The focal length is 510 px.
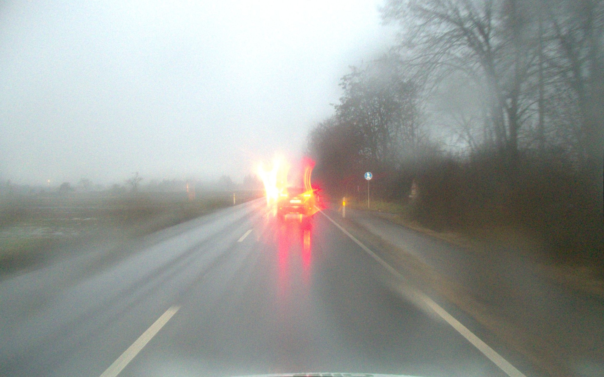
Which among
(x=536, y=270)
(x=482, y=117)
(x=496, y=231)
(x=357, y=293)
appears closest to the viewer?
(x=357, y=293)

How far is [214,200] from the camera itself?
45.6m

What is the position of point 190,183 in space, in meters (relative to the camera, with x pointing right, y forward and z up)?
(-9.93, 43.30, 0.16)

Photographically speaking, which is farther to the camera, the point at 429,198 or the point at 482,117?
the point at 429,198

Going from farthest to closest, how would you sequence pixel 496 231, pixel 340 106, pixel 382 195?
pixel 340 106
pixel 382 195
pixel 496 231

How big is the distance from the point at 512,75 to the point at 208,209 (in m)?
26.4

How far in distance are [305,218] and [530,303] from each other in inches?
625

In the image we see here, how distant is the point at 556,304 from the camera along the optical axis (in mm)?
7663

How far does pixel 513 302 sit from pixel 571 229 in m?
5.08

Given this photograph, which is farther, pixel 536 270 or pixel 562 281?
pixel 536 270

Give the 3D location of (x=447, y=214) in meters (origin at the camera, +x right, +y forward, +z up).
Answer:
(6.37, 23.07, -1.26)

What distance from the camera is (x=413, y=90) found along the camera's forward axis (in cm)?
2597

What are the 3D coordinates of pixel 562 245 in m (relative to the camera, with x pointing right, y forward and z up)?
(6.07, 12.08, -1.37)

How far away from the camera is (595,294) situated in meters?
8.93

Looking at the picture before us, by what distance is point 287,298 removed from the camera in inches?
280

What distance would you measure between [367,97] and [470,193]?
2938 centimetres

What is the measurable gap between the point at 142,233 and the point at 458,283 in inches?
557

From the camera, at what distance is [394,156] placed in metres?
49.2

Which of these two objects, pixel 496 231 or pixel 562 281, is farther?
pixel 496 231

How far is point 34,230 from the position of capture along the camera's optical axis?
35.0m

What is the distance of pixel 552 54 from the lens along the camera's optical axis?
1151cm

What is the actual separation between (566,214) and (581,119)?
2.34 m

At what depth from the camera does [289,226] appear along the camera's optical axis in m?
23.2
